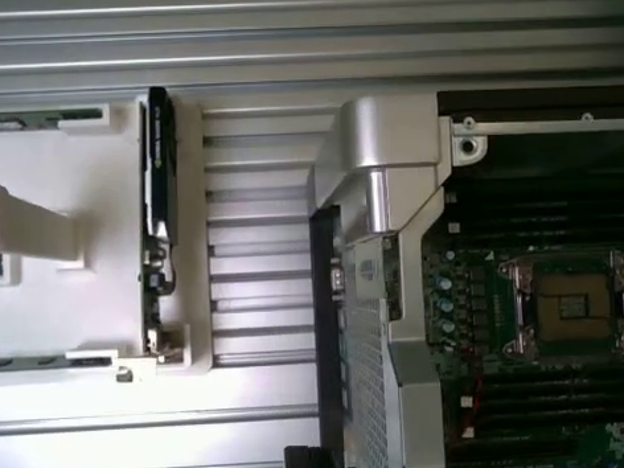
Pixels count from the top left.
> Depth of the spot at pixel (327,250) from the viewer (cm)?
36.2 centimetres
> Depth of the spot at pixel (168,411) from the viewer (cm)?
35.7 centimetres
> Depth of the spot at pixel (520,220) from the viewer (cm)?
37.9 centimetres
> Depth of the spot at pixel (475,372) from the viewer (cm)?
36.5 centimetres
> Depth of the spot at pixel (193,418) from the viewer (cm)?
35.8 centimetres
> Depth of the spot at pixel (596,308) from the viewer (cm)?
37.8 centimetres
